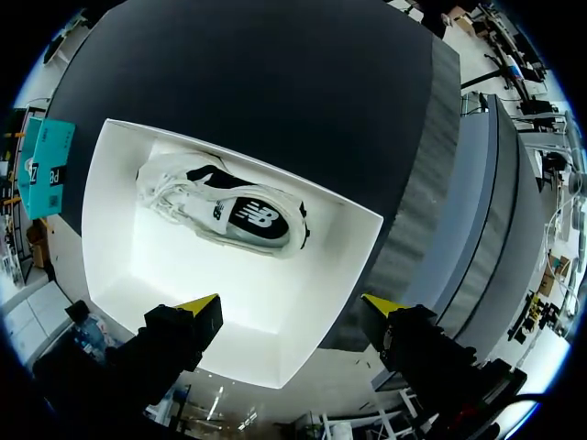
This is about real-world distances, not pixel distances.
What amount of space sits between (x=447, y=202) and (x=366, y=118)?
269 millimetres

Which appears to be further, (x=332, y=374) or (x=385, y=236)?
(x=332, y=374)

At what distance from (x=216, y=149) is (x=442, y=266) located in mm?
592

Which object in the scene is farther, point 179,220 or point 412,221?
point 412,221

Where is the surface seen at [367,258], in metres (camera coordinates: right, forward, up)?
(0.078, 0.189, -0.034)

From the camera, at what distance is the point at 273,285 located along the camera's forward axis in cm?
34.1

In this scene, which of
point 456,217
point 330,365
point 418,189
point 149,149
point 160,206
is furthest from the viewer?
point 330,365

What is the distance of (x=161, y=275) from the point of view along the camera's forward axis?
1.063ft

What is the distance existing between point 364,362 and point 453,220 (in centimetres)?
170.9

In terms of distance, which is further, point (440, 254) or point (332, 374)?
point (332, 374)

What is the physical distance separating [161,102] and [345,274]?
0.441 m

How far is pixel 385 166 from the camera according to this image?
0.314m

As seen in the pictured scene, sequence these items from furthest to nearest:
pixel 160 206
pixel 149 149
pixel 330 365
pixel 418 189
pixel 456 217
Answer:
pixel 330 365 > pixel 456 217 > pixel 418 189 > pixel 149 149 > pixel 160 206

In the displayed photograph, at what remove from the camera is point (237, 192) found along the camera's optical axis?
22.1 cm

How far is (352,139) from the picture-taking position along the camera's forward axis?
30.2 cm

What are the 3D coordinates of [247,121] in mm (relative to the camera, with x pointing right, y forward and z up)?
(-74, 285, 173)

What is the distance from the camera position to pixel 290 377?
0.226 metres

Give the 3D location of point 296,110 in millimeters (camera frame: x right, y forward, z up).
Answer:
(8, 287, 193)

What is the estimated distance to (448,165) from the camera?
32.3 centimetres

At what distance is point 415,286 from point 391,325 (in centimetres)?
45.3

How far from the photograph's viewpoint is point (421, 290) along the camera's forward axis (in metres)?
0.425

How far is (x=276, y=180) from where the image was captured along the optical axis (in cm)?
30.4

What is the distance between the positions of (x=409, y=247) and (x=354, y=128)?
262mm
